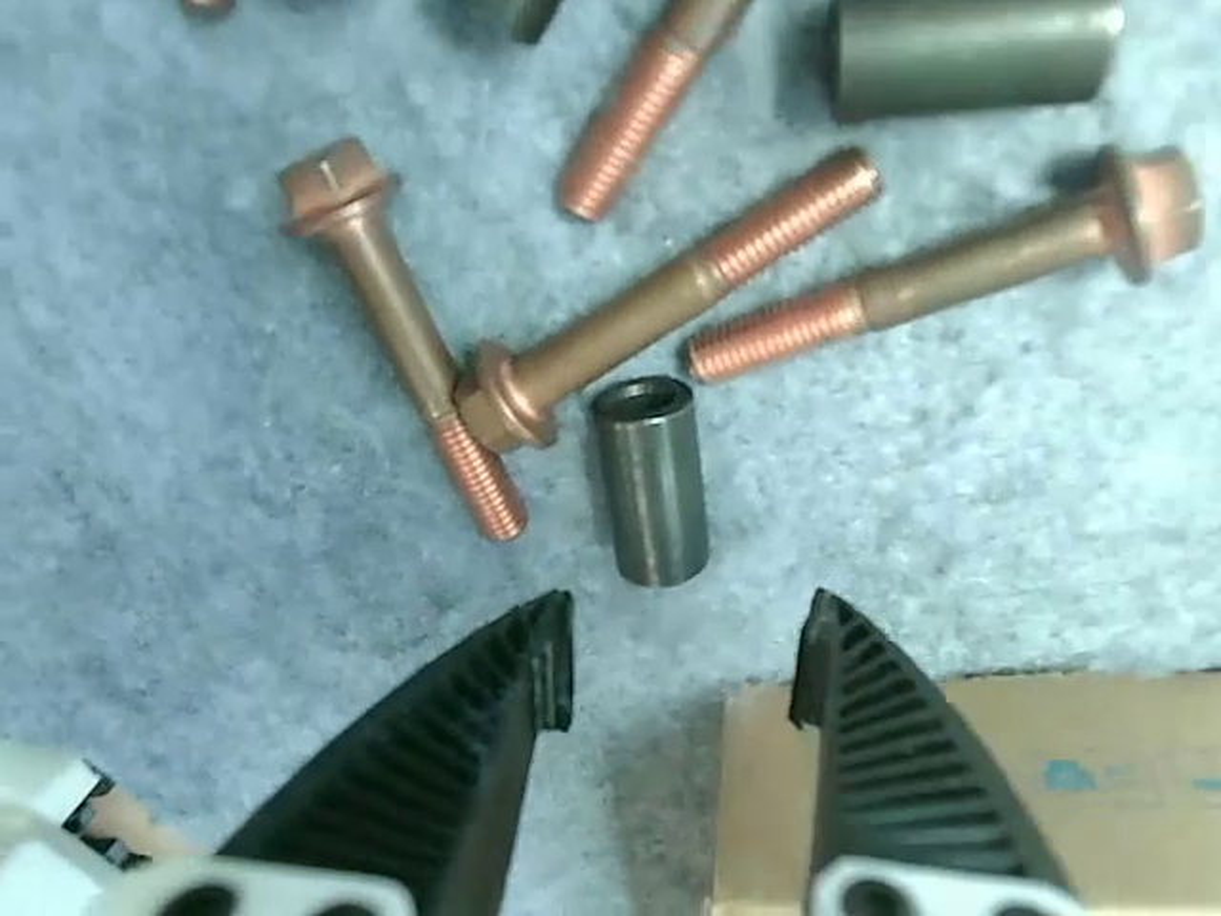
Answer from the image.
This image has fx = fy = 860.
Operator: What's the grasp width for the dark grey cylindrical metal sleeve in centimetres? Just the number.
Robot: 1.7
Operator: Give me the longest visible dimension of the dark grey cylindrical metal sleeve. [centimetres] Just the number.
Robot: 3.7
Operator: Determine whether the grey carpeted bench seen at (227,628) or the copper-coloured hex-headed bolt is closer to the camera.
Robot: copper-coloured hex-headed bolt
